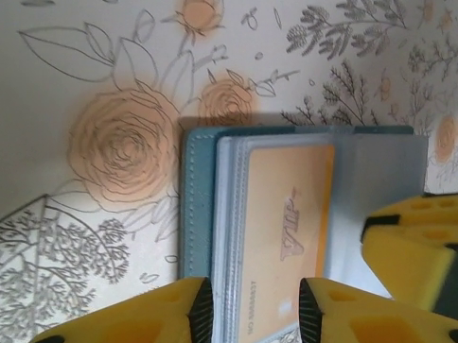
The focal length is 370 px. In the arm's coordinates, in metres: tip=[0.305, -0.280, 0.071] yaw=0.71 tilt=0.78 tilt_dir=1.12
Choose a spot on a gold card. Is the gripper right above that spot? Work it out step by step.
Gold card: pixel (289, 178)
Where the gripper would land: (154, 235)
Error right in the image ≈ 0.057 m
Error up in the image ≈ 0.016 m
Image right, in the arm's axes = (cos(yaw), sin(yaw)) = (cos(0.71), sin(0.71)) = (0.758, 0.652)
Image up, in the arm's axes = (-sin(yaw), cos(yaw)) = (-0.652, 0.758)
Move = error right × image right + error up × image up = 0.057 × (0.758, 0.652) + 0.016 × (-0.652, 0.758) = (0.033, 0.049) m
Target = tip + move = (0.305, -0.280) + (0.033, 0.049) = (0.338, -0.231) m
Length of the move = √(0.033² + 0.049²) = 0.059 m
Lined up (within 0.02 m)? 0.059 ≥ 0.02, so no
